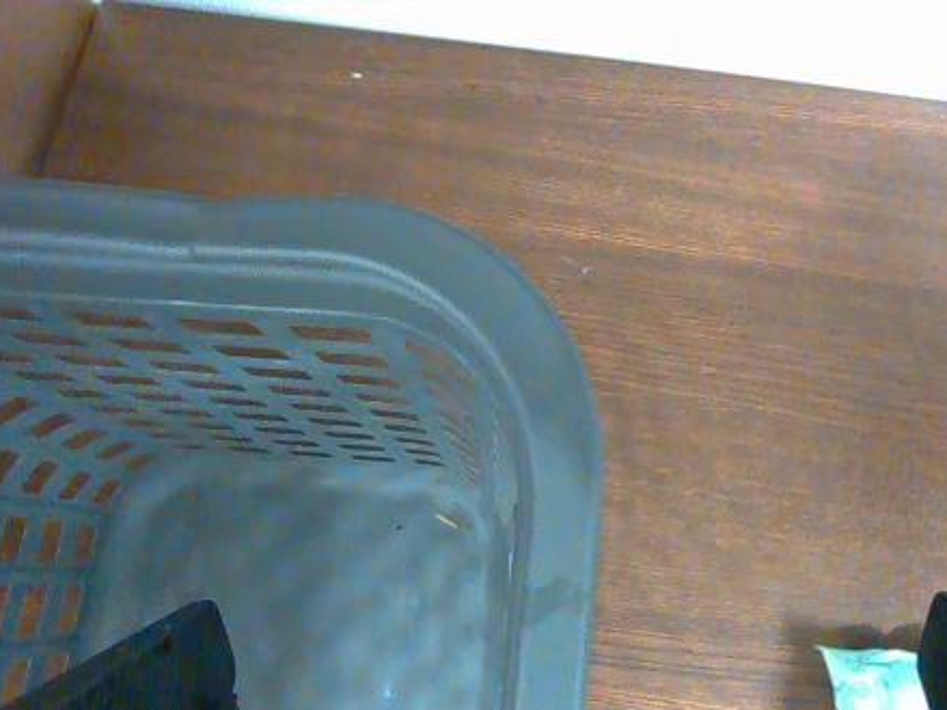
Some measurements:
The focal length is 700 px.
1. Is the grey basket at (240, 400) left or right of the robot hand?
From what I can see, left.
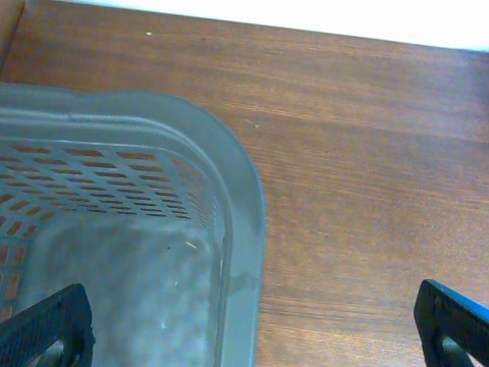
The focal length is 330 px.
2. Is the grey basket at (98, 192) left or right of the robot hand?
From what I can see, left.
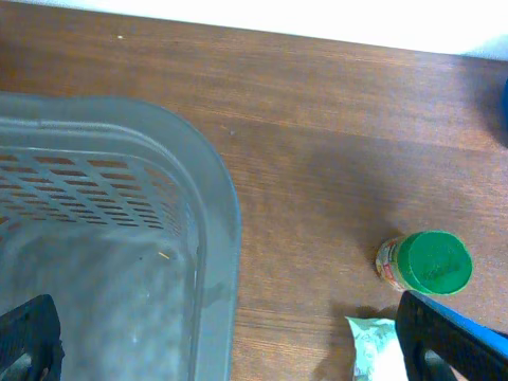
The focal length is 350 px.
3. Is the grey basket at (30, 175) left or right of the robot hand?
From what I can see, left.
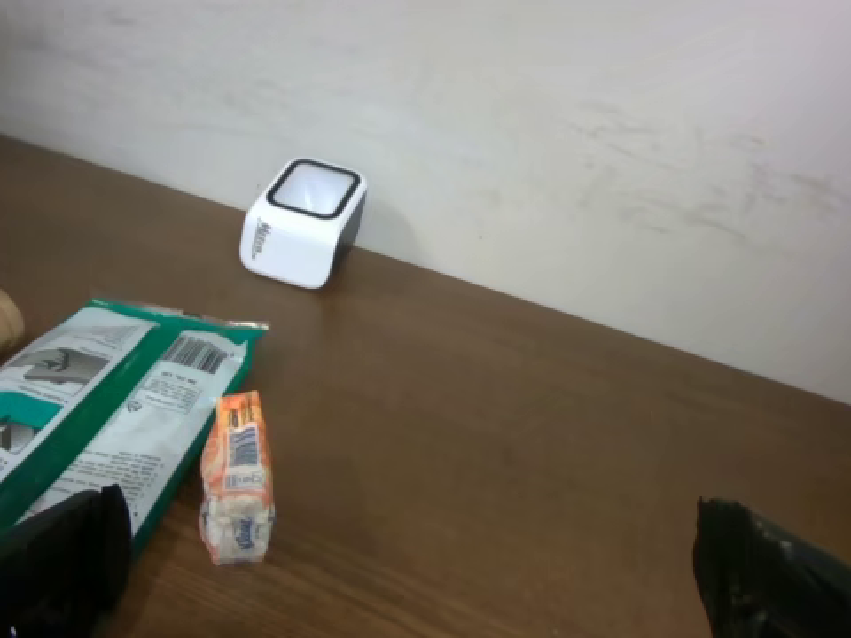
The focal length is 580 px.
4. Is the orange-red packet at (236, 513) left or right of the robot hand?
From what I can see, left.
